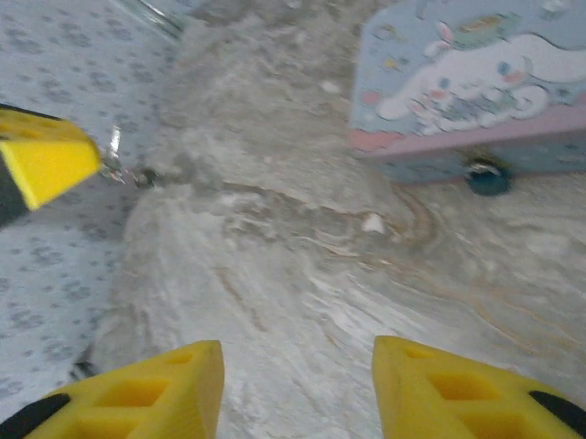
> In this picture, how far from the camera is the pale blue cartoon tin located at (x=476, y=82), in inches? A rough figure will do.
9 in
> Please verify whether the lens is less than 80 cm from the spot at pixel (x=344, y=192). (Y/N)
Y
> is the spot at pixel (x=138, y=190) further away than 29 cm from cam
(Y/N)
Y
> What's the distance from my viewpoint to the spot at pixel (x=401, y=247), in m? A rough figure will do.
0.30 m
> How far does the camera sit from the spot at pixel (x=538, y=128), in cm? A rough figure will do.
19 cm
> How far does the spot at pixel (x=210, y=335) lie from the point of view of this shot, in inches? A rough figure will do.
17 in
